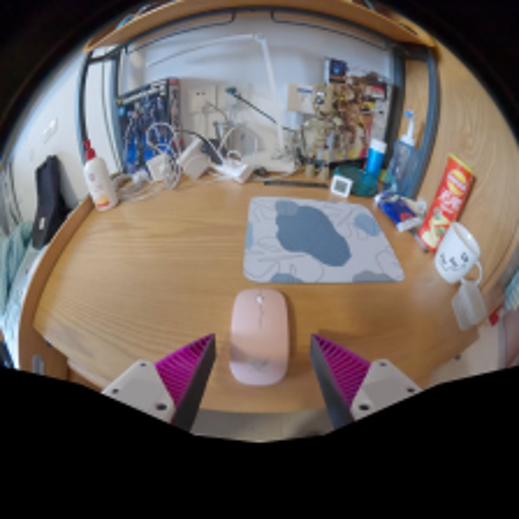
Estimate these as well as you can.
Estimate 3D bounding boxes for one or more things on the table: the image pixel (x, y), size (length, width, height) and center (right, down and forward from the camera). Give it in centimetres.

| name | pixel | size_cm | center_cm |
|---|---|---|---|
| pink computer mouse | [260, 344] | [10.6, 5.9, 2.3] | [0.0, 8.3, 20.7] |

